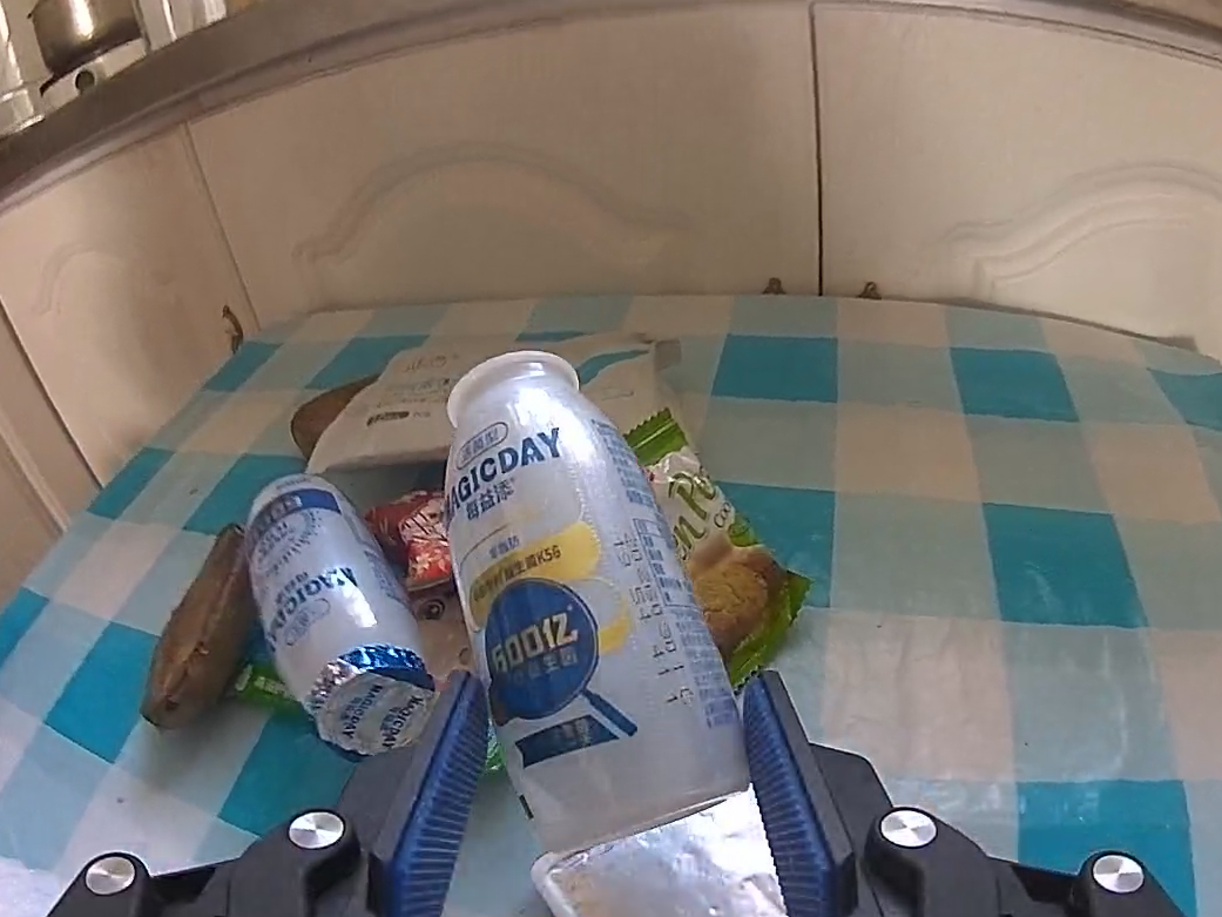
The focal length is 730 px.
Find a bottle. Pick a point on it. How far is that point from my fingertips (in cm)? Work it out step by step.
Where the fingertips would meet: pixel (629, 710), depth ≈ 12.9 cm
Bottle: pixel (615, 715), depth ≈ 10.9 cm
Ahead = object depth − fingertip depth = 10.9 − 12.9 = -2.0 cm
Right of the fingertips ≈ -0.2 cm
Down from the fingertips ≈ -0.5 cm
Total distance = √(ahead² + right² + down²) = √((-2.0)² + (-0.2)² + (-0.5)²) = 2.1 cm
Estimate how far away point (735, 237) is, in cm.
36.6
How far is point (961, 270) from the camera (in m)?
0.339
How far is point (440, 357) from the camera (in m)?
0.309
